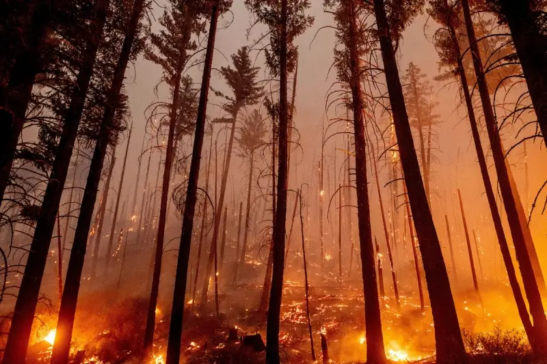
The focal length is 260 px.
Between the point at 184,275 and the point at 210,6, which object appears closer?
the point at 184,275

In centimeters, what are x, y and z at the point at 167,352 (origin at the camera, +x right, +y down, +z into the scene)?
(-331, 534, 814)

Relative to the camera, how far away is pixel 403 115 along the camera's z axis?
675cm

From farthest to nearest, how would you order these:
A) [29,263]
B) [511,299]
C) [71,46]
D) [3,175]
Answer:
[511,299] → [71,46] → [29,263] → [3,175]

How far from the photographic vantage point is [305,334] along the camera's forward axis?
1419 centimetres

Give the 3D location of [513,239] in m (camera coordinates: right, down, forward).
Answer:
(7.84, 1.87, 8.47)

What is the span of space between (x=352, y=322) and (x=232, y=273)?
17.2 metres

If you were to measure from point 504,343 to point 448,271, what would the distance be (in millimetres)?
30816

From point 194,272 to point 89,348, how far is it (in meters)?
17.5

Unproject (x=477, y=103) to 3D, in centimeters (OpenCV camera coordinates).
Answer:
(815, -314, 1037)

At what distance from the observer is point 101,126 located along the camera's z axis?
9477mm

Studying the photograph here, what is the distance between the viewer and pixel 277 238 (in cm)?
948

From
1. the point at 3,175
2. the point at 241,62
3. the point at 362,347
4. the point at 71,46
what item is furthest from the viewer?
the point at 241,62

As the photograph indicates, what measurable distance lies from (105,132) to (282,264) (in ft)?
26.2

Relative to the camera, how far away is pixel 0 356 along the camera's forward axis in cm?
1232

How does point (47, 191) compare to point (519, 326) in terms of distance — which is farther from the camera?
point (519, 326)

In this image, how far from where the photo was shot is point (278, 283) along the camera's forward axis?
30.0 ft

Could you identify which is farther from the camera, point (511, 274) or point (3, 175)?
point (511, 274)

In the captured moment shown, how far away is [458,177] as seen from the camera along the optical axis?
70875 millimetres

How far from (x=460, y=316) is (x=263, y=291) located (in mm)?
11501

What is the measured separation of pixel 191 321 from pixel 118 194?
1628 centimetres

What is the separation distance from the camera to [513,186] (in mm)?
15391

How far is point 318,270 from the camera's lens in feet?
113
